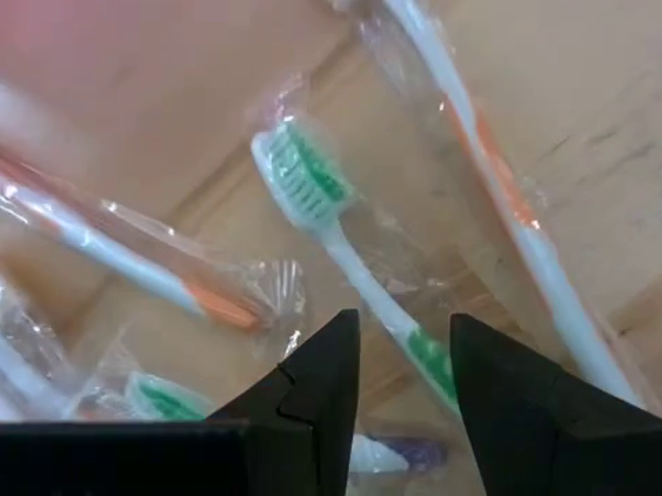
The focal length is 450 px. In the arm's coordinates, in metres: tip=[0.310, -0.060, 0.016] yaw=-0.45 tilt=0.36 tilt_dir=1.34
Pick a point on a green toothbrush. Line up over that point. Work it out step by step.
Green toothbrush: pixel (359, 280)
Going straight down, the gripper lands at: (405, 323)
Gap right in the picture ≈ -0.012 m
Gap up in the picture ≈ 0.012 m
Picture right, in the arm's axes = (cos(yaw), sin(yaw)) = (cos(-0.45), sin(-0.45)) = (0.900, -0.435)
Picture up, in the arm's axes = (-sin(yaw), cos(yaw)) = (0.435, 0.900)
Move = gap right · picture right + gap up · picture up = -0.012 · (0.900, -0.435) + 0.012 · (0.435, 0.900) = (-0.006, 0.016) m
Goal = tip + move = (0.310, -0.060) + (-0.006, 0.016) = (0.304, -0.044) m
Length of the move = √((-0.006)² + 0.016²) = 0.017 m
Lined up already (within 0.02 m)? 0.017 < 0.02, so yes
